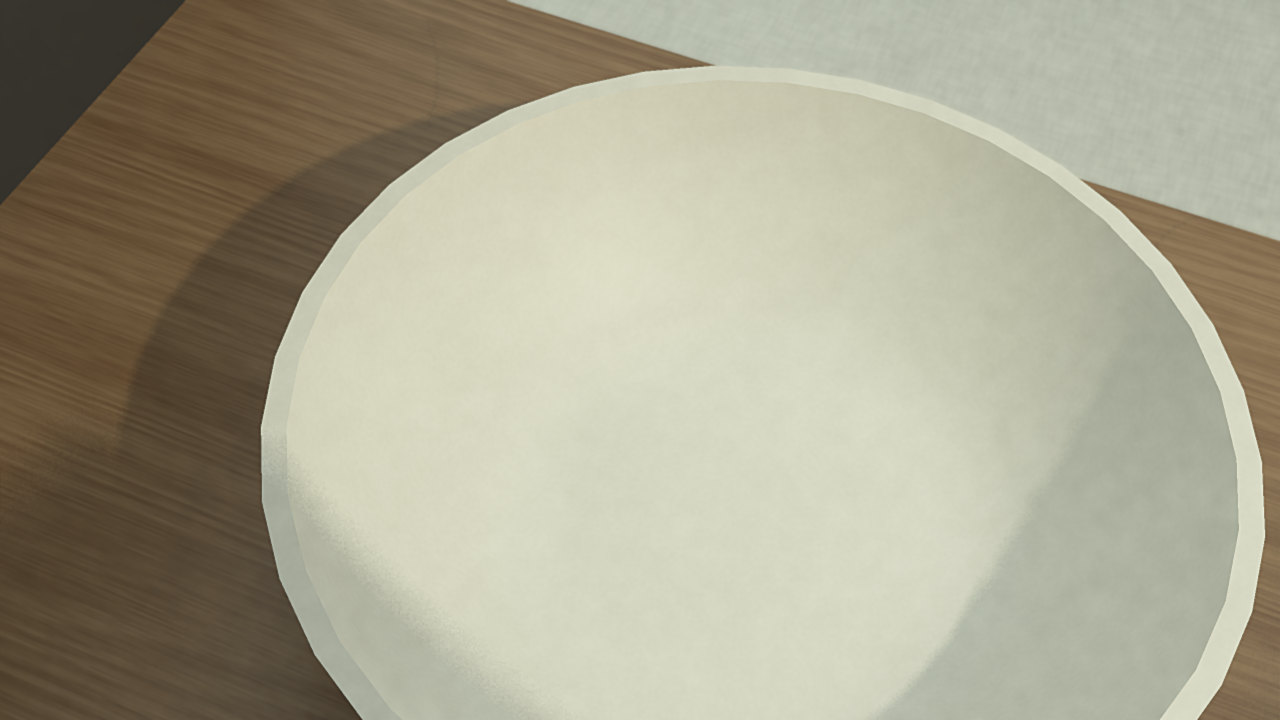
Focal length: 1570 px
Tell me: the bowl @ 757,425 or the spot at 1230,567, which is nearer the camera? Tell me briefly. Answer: The spot at 1230,567 is closer.
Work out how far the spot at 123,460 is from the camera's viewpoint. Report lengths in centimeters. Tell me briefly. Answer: 22.3cm, roughly.
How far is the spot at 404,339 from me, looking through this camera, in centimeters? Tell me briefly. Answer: Somewhere near 21.3cm.
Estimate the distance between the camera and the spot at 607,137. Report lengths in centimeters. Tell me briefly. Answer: Close to 22.7cm.
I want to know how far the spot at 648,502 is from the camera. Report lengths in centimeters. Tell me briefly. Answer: 21.6cm from the camera.
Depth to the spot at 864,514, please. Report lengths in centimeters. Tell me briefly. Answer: Depth: 21.6cm.
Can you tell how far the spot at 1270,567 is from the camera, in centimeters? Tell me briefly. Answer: I'd say 21.8cm.
